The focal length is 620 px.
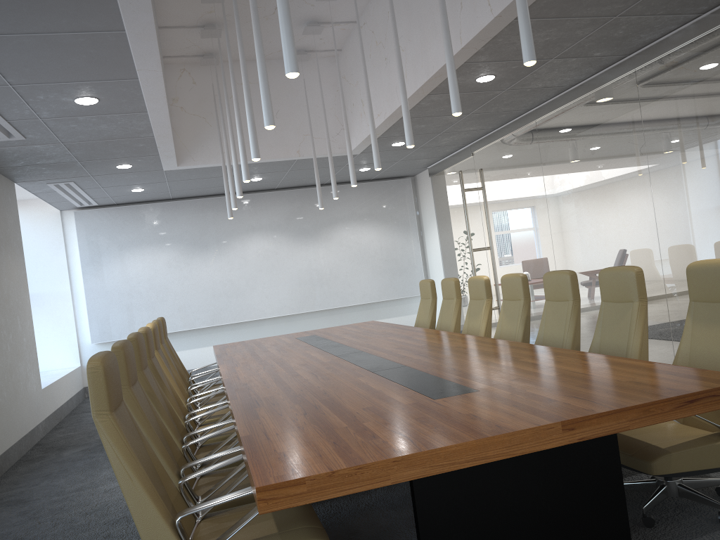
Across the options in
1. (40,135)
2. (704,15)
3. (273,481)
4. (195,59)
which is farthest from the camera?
(195,59)

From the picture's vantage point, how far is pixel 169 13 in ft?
24.4

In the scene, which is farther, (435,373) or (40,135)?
(40,135)

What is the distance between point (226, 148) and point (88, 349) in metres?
5.83

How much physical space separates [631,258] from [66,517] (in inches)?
241

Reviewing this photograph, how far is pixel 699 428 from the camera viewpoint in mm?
3756

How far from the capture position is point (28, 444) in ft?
25.2

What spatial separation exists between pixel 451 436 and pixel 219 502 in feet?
3.48

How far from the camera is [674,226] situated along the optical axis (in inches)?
249

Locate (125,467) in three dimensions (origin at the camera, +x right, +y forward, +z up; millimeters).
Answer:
(-1016, 2702, -858)

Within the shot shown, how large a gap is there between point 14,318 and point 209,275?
14.6 feet

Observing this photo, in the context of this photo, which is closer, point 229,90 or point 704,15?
point 704,15

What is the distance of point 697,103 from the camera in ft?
19.2

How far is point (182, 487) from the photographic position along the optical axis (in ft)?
10.6

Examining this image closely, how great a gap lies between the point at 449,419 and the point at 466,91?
5115 millimetres

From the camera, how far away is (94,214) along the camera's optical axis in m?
11.5

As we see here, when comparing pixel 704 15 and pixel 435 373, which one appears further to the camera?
pixel 704 15

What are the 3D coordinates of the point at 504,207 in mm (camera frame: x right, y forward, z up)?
(2238, 9657, 975)

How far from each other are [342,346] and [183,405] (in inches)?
65.7

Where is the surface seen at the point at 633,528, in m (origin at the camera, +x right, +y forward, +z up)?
(1.52, 3.47, -1.44)

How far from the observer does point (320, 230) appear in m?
12.6

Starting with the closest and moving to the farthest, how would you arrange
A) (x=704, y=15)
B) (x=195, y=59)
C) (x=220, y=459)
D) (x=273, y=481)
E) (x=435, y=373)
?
(x=273, y=481)
(x=435, y=373)
(x=220, y=459)
(x=704, y=15)
(x=195, y=59)

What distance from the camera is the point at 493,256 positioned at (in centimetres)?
1020
